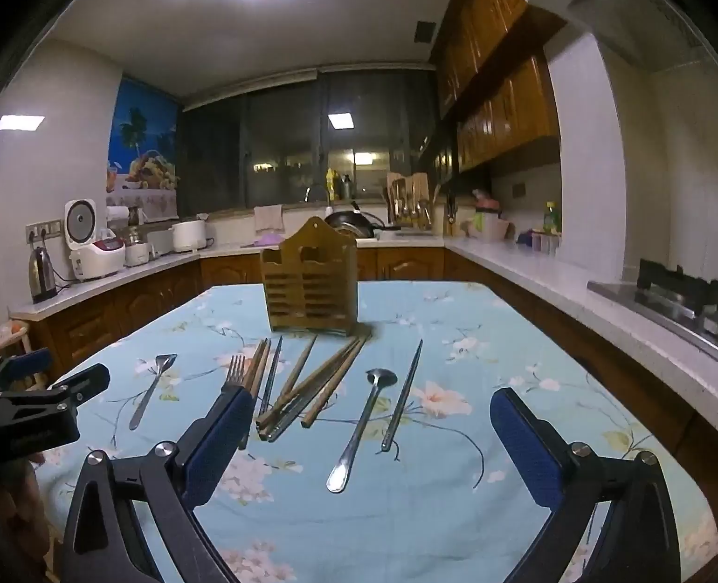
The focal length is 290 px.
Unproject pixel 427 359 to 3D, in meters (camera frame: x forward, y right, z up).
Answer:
(0.350, 0.086, -0.086)

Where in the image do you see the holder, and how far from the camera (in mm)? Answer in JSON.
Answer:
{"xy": [310, 288], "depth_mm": 439}

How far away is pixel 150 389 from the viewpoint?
27.6 cm

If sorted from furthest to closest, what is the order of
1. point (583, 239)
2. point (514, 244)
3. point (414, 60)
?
point (414, 60), point (514, 244), point (583, 239)

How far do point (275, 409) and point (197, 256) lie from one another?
156.8 centimetres

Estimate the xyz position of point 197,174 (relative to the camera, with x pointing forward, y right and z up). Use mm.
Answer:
(2117, -1439, 1056)

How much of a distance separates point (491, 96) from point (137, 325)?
6.798 feet

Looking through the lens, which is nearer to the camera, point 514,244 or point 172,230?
point 514,244

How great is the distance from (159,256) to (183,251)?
0.193 metres

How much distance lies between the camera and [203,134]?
2037 mm

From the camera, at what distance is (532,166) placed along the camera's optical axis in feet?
4.345

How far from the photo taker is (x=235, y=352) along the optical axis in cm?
38.8

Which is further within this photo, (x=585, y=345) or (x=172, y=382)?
(x=585, y=345)

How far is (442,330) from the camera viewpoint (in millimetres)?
435

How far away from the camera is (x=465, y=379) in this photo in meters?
0.297

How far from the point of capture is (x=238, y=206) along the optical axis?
2165mm

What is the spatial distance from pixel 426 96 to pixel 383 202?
3.436ft

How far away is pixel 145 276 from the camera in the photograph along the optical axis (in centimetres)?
108.0
